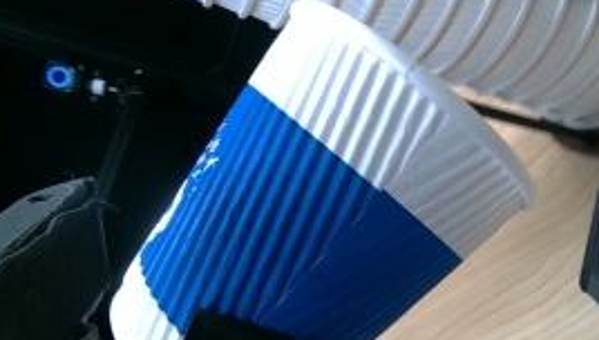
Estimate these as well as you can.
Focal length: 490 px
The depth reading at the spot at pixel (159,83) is 1.43 m.
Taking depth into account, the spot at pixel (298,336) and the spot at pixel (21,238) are 0.05 m apart.
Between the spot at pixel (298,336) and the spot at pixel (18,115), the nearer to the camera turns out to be the spot at pixel (298,336).
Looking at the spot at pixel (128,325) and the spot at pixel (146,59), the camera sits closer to the spot at pixel (128,325).
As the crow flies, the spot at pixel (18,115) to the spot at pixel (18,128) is 0.04 m.
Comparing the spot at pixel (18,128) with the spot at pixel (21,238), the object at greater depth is the spot at pixel (18,128).
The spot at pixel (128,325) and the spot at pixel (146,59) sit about 1.43 m from each other.
